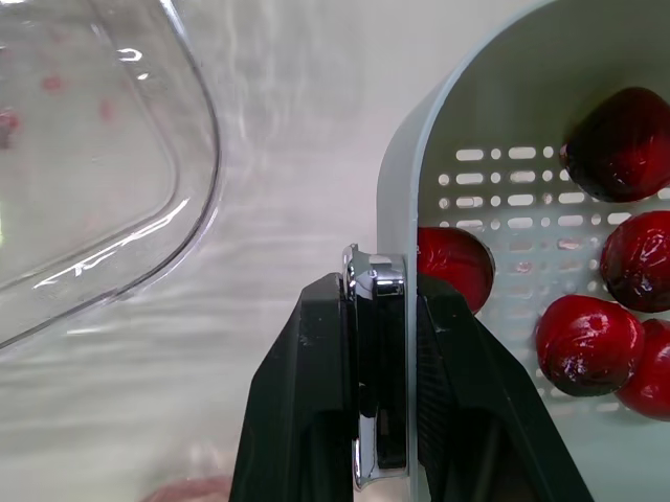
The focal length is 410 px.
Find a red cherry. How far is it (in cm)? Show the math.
Pixel: (589, 339)
Endpoints: (589, 297), (589, 395)
Size in the image = 395 - 297 = 98 px
Real size ≈ 3.2 cm
Depth = focal length × real size / size in the image = 410 × 3.2 / 98 = 13.4 cm
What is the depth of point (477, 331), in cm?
6.8
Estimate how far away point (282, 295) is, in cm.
17.9
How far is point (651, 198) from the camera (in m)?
0.142
